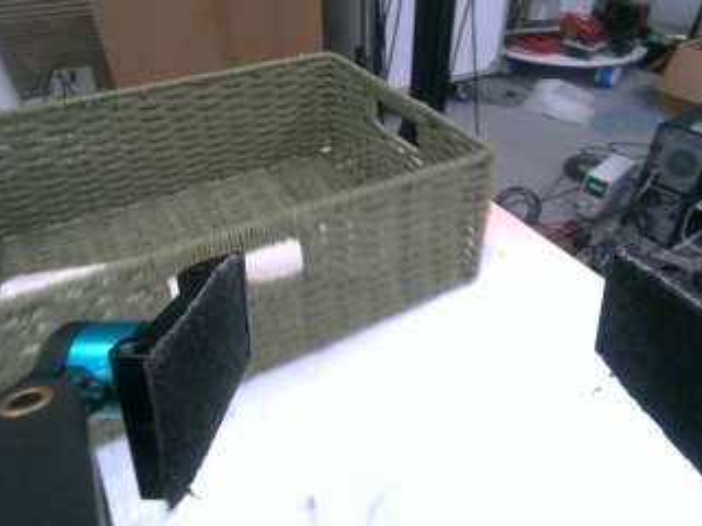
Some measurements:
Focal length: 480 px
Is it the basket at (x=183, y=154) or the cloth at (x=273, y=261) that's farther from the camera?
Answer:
the basket
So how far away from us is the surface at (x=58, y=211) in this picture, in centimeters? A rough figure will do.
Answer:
45 cm
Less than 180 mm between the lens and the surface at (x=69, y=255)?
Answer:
no
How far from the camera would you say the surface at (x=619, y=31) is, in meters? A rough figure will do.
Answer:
2.57 m
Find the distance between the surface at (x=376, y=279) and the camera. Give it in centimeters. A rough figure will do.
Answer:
34 cm
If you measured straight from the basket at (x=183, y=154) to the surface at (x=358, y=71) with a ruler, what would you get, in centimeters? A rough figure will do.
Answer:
19 cm
